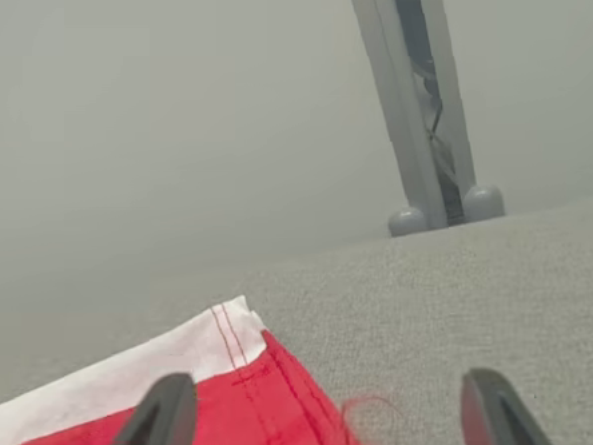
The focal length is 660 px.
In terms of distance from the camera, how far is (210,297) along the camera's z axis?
1.254 feet

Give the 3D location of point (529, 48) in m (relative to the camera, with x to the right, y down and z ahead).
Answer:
(0.205, -0.152, 0.589)

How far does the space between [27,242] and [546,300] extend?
631 mm

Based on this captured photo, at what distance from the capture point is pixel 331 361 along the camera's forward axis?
0.29 metres

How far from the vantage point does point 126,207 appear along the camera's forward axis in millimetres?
718

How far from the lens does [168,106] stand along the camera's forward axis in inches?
25.67

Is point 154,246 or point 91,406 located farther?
point 154,246

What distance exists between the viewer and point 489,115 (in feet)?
2.06

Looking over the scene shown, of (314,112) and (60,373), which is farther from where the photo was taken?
(314,112)

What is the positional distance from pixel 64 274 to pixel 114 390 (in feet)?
1.77

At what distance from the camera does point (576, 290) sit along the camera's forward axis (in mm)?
279

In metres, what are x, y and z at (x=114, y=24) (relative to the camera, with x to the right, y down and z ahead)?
(-0.165, -0.177, 0.618)

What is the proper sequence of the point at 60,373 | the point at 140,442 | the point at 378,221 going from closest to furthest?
the point at 140,442 → the point at 60,373 → the point at 378,221

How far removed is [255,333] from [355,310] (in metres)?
0.06

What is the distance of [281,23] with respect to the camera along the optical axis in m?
0.60

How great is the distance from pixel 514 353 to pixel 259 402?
0.333 feet

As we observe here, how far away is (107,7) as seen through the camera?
0.61 m

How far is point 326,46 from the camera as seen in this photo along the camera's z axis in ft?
1.99

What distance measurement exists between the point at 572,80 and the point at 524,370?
43.1 cm

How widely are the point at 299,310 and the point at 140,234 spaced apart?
17.09 inches

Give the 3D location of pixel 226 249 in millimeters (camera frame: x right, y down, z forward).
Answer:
(-78, 30, 730)

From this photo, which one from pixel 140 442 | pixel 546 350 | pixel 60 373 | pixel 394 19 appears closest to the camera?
pixel 140 442
